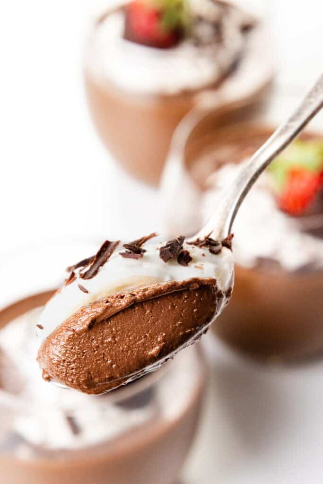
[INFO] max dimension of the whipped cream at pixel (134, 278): 5cm.
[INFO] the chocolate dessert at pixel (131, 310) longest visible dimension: 5cm.
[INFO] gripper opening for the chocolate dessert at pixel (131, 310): 3cm.
